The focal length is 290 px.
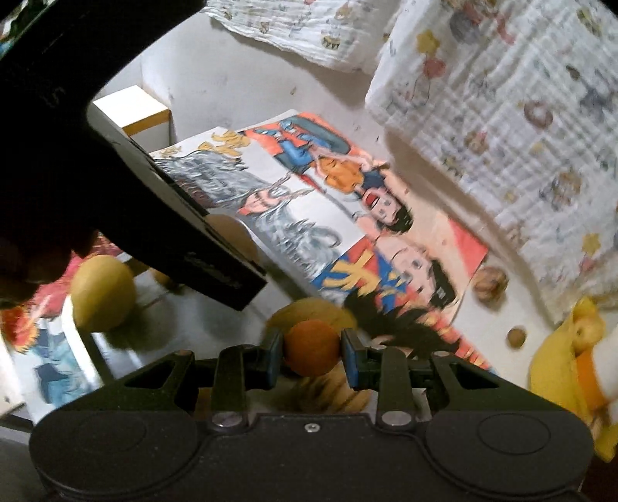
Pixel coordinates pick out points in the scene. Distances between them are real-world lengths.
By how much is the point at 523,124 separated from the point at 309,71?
0.349 meters

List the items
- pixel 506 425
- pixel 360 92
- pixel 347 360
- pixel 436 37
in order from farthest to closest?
pixel 360 92, pixel 436 37, pixel 347 360, pixel 506 425

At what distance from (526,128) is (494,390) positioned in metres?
0.320

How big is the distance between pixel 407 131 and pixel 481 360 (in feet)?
0.935

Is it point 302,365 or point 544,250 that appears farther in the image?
point 544,250

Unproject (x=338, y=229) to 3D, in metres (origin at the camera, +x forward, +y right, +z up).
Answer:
(0.309, 0.029, 0.040)

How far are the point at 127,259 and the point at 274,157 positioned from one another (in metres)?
0.224

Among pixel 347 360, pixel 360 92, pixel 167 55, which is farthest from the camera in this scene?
pixel 167 55

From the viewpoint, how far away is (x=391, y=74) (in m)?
0.270

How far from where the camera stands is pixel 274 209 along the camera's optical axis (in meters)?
0.314

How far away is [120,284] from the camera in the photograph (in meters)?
0.181

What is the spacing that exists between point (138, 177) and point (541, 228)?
0.391m

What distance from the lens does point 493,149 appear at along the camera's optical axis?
0.272 metres

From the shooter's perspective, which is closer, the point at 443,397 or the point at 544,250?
the point at 443,397

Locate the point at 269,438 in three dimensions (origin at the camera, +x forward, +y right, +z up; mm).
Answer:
(50, -8, -34)

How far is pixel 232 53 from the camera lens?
0.493 metres

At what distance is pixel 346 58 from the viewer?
0.326 metres

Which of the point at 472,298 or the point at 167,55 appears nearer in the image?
the point at 472,298

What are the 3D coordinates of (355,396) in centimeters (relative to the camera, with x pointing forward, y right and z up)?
(18.0, 3.0, -8.8)

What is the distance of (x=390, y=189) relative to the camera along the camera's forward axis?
404 mm

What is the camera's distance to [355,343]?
0.117 metres

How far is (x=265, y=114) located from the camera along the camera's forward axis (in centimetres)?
53.2

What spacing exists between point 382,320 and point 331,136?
0.305 meters
